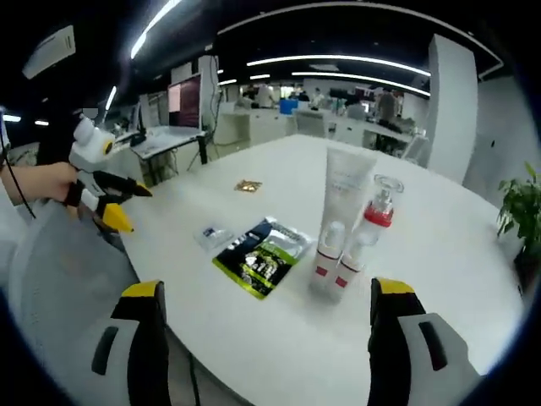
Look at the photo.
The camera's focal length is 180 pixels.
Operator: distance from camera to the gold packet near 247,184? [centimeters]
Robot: 53.3cm
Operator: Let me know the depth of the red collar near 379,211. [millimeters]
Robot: 181mm
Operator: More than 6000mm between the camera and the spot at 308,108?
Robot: no
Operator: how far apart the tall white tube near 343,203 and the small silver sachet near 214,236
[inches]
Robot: 10.0in
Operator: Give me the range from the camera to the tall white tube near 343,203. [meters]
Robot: 0.206m
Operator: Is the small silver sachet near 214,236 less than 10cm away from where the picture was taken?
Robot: no
